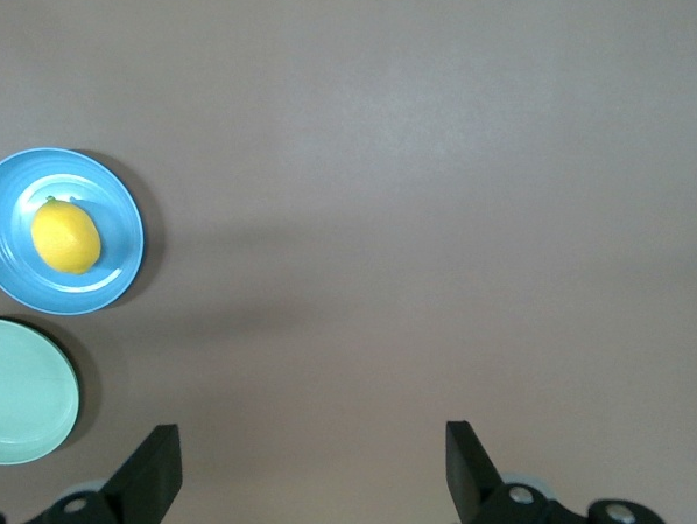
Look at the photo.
Prompt: Say whether the spot at pixel column 396, row 480 is located less than 14 in from the camera that shot this. Answer yes or no.
Response: No.

Prompt: What's the camera depth reading for the spot at pixel column 453, row 26 in inches? Answer in a sentence.
Response: The range from the camera to the spot at pixel column 453, row 26 is 20.2 in.

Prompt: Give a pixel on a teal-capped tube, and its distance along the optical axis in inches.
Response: I can't spot any teal-capped tube.

Prompt: Where in the image can you see a plate?
Response: column 5, row 280

